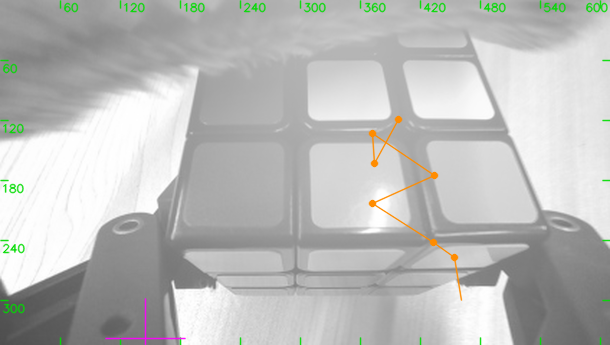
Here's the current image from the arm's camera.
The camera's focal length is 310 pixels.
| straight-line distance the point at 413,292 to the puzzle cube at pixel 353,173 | 2.9 inches |
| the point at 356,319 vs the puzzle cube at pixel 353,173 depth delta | 2.2 inches |
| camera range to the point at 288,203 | 2.4 inches |
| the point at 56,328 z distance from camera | 2.5 inches |
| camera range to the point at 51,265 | 5.8 inches |
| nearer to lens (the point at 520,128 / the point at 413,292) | the point at 413,292 |
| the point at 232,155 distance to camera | 2.6 inches |
